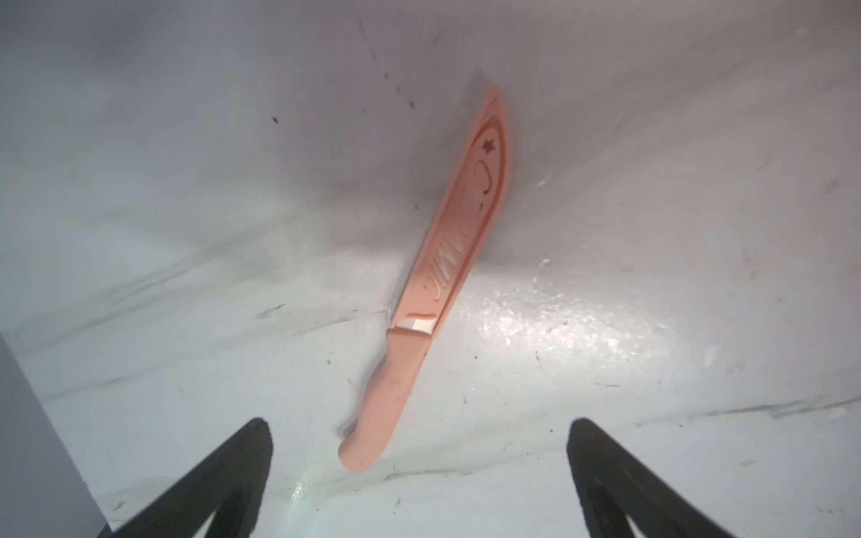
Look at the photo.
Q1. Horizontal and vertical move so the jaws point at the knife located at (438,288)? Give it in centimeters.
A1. right 0.6, up 2.9

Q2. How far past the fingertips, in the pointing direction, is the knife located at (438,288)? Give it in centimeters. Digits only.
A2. 3.6

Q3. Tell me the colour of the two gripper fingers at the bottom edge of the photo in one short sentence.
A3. The gripper fingers are black.

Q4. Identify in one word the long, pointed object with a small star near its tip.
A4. Knife

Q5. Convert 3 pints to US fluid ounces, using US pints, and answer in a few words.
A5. 48 US fluid ounces

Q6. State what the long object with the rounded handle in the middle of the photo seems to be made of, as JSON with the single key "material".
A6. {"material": "plastic"}

